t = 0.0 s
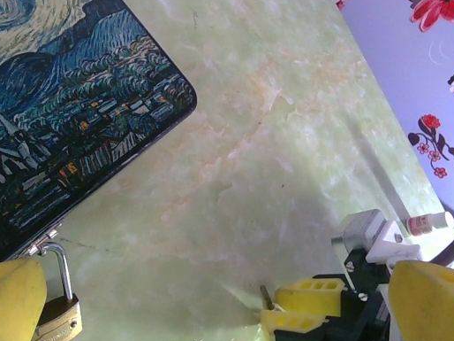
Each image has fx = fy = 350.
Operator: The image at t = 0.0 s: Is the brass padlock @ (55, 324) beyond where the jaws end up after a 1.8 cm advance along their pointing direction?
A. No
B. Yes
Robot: B
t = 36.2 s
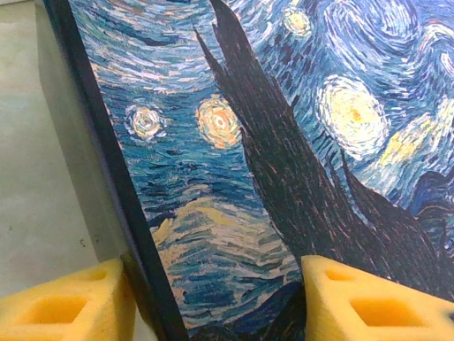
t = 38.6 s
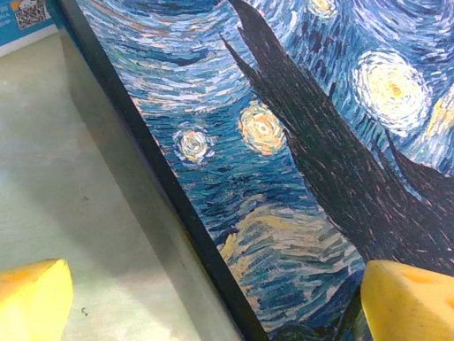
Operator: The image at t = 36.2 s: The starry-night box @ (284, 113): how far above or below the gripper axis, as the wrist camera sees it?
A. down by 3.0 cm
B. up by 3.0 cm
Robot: B
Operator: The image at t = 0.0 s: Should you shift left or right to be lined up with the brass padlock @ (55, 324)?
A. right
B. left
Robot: B
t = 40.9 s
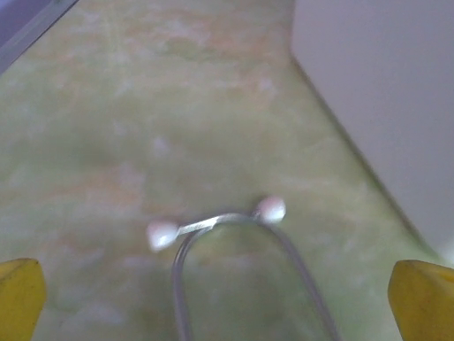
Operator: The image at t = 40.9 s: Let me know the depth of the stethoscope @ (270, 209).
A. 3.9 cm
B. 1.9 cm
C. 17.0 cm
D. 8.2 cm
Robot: C
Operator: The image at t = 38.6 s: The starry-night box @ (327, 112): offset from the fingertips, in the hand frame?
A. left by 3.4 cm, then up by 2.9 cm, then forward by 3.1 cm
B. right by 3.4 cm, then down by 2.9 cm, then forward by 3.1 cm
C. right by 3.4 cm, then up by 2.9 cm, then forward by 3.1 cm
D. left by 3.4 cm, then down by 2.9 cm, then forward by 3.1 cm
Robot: C
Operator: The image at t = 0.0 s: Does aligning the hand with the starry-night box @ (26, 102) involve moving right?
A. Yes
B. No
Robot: B
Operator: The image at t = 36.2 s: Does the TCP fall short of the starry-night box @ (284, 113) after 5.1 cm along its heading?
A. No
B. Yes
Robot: A
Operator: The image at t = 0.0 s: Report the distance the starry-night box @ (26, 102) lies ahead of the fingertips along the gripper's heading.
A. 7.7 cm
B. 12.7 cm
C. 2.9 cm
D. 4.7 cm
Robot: A
